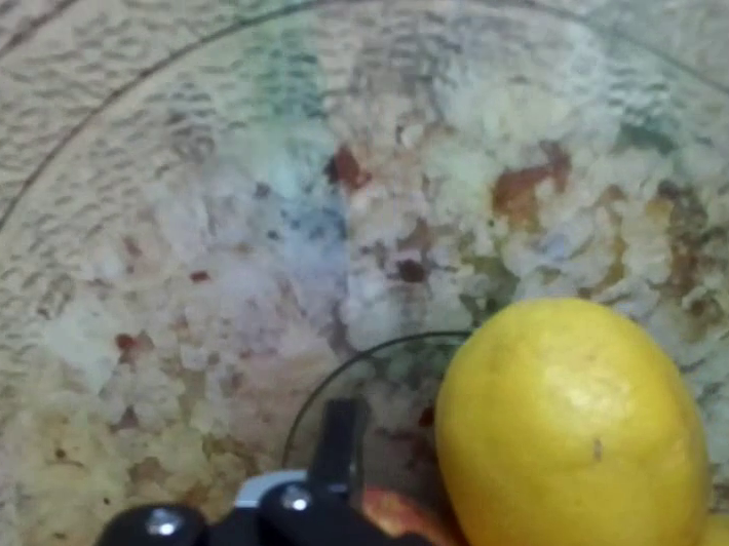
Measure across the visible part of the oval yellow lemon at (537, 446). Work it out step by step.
True span ≈ 5.8 cm
Endpoints: (435, 453), (704, 437)
Span in the image = √((704 - 435)² + (453 - 437)²) = 269 px
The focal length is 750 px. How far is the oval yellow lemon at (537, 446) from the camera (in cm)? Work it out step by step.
Distance from the camera = focal length · true span / span in the image = 750 · 5.8 / 269 = 16.2 cm
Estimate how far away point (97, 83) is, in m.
0.168
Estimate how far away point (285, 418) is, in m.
0.197
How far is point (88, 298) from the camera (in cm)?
18.6
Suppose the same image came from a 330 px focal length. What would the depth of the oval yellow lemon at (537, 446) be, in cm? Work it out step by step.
Distance from the camera = focal length · true span / span in the image = 330 · 5.8 / 269 = 7.1 cm
